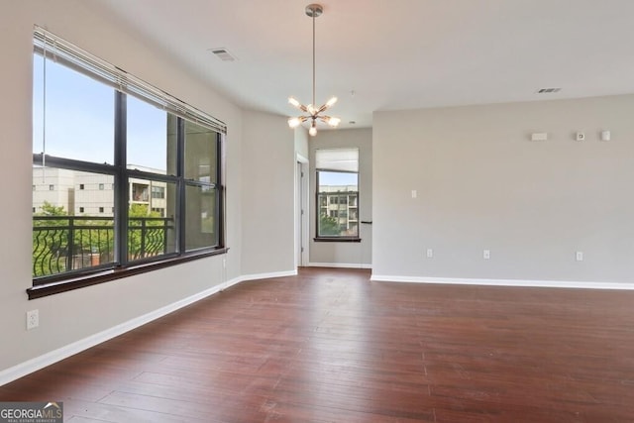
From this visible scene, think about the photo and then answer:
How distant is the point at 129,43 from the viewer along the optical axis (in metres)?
3.12

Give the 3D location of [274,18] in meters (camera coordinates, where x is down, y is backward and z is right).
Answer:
(-1.61, -2.81, -0.35)

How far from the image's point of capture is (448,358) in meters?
2.57

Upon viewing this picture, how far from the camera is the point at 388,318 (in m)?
3.52

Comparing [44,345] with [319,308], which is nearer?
[44,345]

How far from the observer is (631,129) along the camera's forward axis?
4758mm

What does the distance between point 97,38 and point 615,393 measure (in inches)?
178

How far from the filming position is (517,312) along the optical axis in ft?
12.2

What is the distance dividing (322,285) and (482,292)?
2243mm

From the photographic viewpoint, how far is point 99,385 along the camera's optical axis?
7.06ft

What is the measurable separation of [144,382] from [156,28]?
287 centimetres

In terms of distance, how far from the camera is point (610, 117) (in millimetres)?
4816

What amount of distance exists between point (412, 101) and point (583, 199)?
2855 millimetres

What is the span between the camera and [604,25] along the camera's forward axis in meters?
2.95

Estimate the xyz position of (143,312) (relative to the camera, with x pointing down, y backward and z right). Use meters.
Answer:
(1.00, -3.34, -1.72)

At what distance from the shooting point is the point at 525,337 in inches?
118

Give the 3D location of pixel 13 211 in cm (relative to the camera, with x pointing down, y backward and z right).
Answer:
(0, -221, -199)

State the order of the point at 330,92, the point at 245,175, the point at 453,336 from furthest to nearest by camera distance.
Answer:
1. the point at 245,175
2. the point at 330,92
3. the point at 453,336

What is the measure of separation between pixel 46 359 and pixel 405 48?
3988mm

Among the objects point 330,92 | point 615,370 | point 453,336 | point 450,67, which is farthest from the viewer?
point 330,92

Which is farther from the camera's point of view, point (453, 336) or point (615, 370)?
point (453, 336)

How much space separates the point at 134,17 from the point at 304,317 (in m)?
3.17

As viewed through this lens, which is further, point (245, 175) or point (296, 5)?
point (245, 175)
